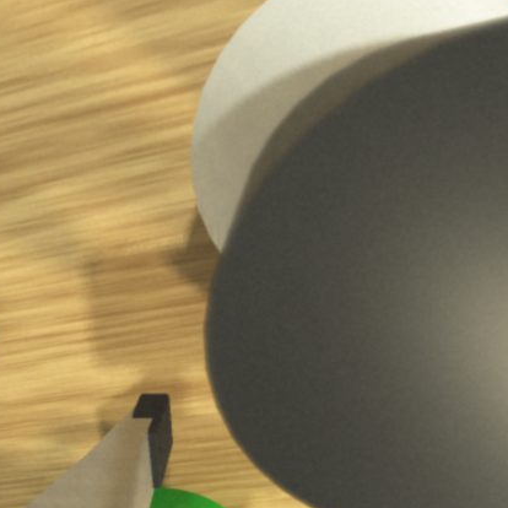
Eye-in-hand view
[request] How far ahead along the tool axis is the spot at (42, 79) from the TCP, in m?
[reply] 0.047
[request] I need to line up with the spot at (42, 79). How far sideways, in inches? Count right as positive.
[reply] -2.8
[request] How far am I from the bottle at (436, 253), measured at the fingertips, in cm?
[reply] 11.6
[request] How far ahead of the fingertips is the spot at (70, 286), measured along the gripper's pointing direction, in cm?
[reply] 5.8
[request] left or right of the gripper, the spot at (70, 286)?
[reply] left
